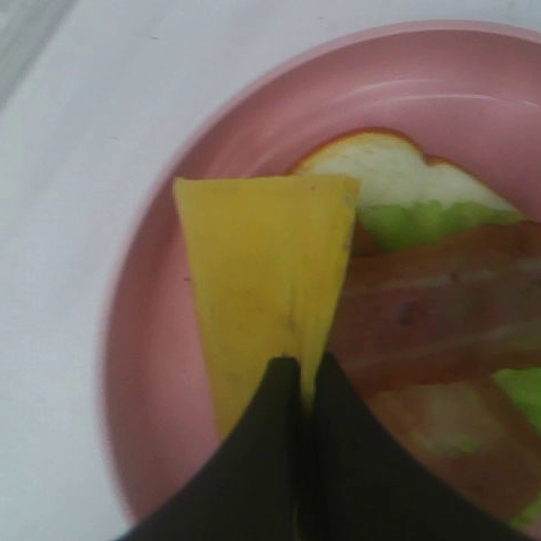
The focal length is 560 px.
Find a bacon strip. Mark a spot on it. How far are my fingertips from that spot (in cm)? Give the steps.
Where the fingertips would meet: at (292, 396), depth ≈ 12.0 cm
Bacon strip: at (488, 299), depth ≈ 17.0 cm
Forward = object depth − fingertip depth = 17.0 − 12.0 = 5.0 cm
Right of the fingertips ≈ 5.9 cm
Down from the fingertips ≈ -1.6 cm
Distance = √(forward² + right² + down²) = √(5.0² + 5.9² + (-1.6)²) = 7.9 cm
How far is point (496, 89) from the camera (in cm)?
19.7
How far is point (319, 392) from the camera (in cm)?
9.9
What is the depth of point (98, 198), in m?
0.211
